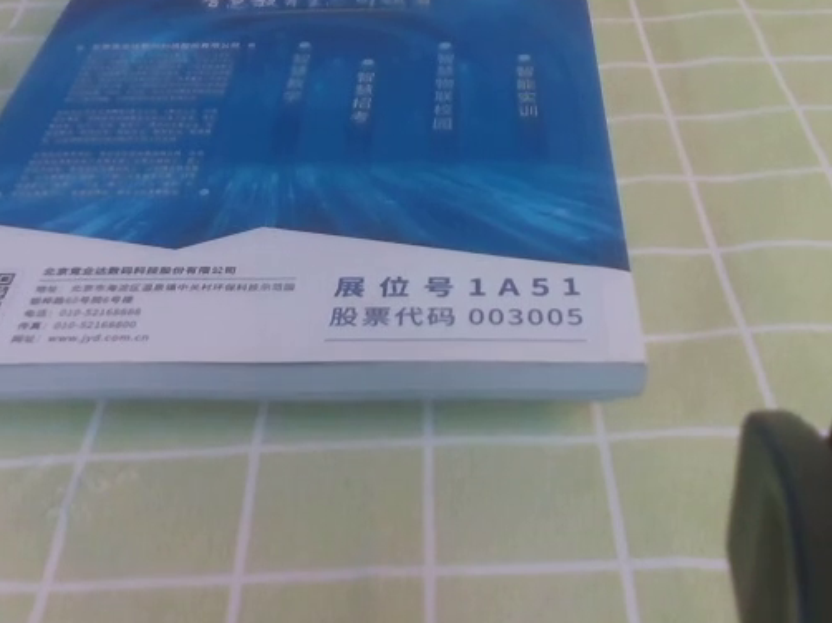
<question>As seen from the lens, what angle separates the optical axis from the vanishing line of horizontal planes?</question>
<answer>44°</answer>
